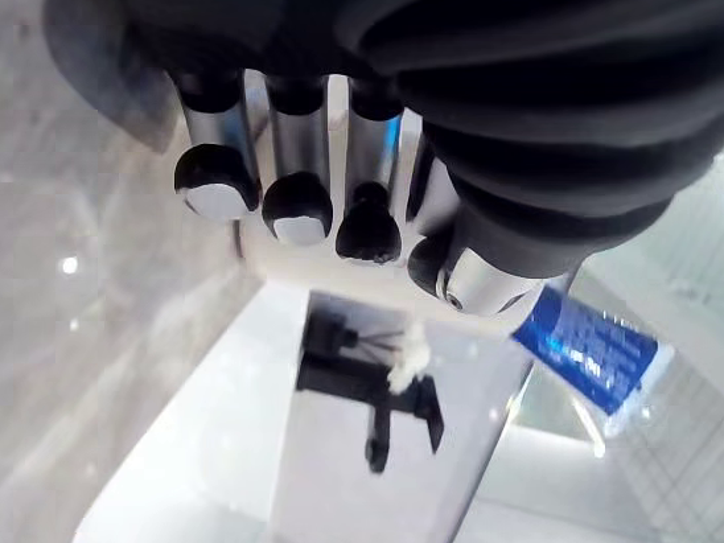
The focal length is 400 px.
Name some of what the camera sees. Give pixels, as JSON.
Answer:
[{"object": "toothpaste tube", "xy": [585, 344]}]

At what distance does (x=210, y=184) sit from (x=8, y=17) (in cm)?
4.7

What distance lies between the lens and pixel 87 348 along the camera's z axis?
120 millimetres

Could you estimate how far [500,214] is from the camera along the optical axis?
7.2 centimetres

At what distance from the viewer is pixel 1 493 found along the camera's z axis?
101 millimetres

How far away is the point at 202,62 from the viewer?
83 mm

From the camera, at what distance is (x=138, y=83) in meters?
0.112

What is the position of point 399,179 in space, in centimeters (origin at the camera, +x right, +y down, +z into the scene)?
(1.4, -3.4, 14.5)

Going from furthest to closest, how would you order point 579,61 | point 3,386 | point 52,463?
point 52,463
point 3,386
point 579,61

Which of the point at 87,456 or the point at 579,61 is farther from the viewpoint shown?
the point at 87,456

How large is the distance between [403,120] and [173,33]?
8.7cm

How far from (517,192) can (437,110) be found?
18 mm

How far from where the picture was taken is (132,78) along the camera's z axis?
11.0 centimetres

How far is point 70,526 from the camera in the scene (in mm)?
131

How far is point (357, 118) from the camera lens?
10.8cm

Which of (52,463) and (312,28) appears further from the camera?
(52,463)

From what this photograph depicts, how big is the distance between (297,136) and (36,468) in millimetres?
117

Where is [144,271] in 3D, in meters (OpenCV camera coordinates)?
(-0.074, 0.000, 0.137)
